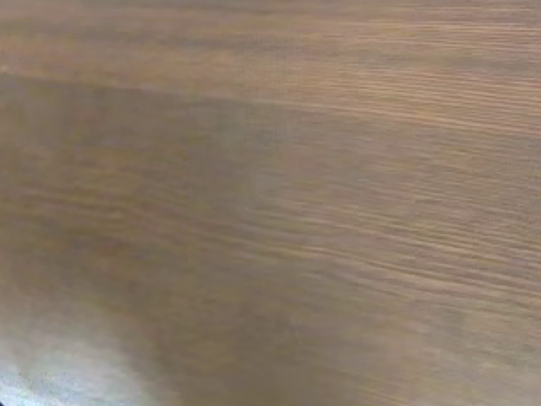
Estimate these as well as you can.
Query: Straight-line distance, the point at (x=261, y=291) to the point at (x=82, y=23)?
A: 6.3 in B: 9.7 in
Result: B: 9.7 in
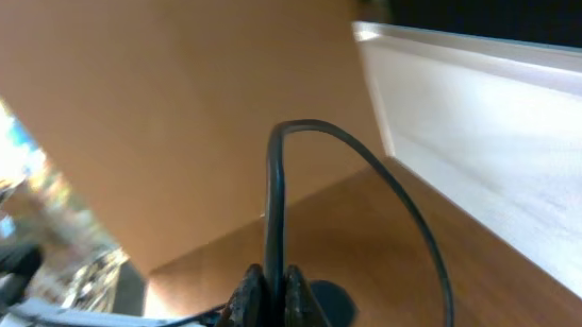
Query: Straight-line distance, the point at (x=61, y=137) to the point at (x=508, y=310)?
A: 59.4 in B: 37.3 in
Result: B: 37.3 in
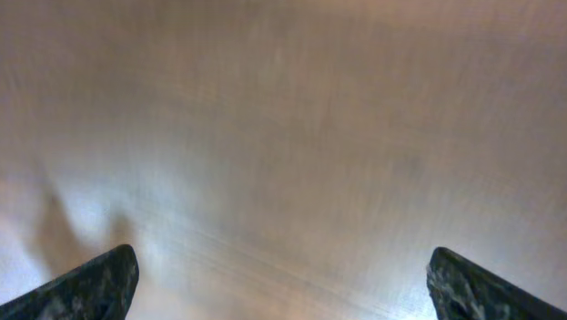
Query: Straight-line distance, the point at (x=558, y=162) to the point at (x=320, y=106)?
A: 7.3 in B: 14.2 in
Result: A: 7.3 in
